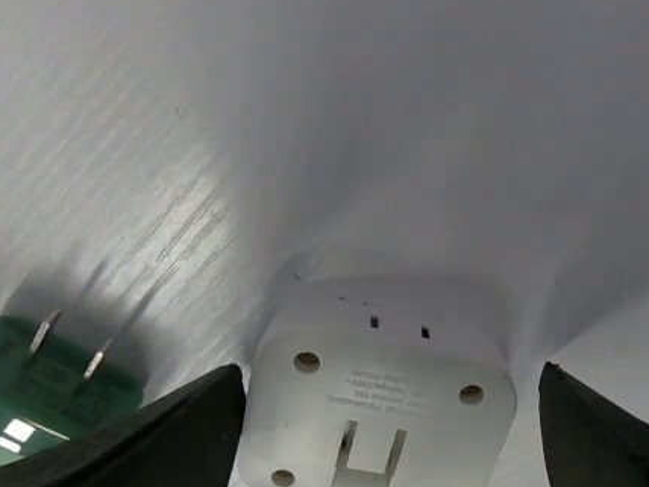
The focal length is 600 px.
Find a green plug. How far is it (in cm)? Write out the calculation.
Pixel: (26, 386)
Endpoints: (8, 448), (59, 338)
Size in the image = √((59 − 8)² + (448 − 338)²) = 121 px
Actual size ≈ 2.8 cm
Distance from the camera = focal length × actual size ÷ size in the image = 600 × 2.8 ÷ 121 = 13.9 cm
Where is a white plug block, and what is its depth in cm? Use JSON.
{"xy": [367, 348], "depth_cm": 13.3}
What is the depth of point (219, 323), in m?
0.148
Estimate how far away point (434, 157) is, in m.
0.131
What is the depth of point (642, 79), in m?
0.125
